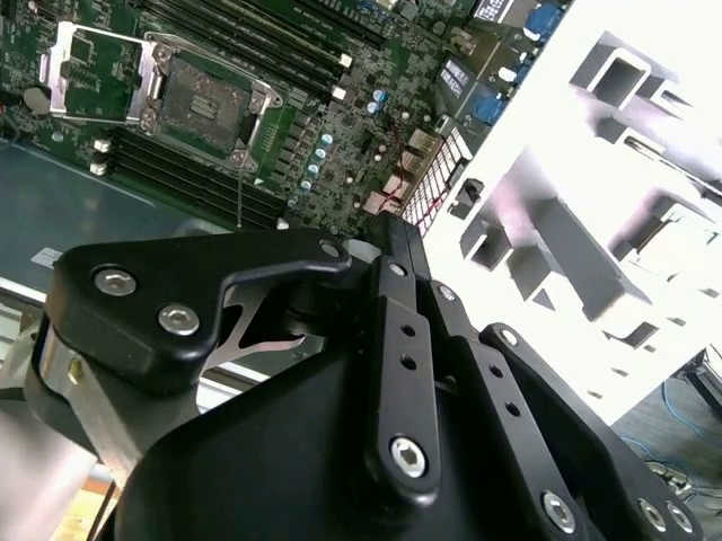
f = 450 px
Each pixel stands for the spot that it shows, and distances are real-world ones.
Between pixel (222, 21) and pixel (548, 296), the distance is 0.36 m.
The direct distance between pixel (480, 407) and pixel (273, 253) works out to 0.05 m.
Along the camera's viewing axis, pixel (548, 296) is 0.43 m out.
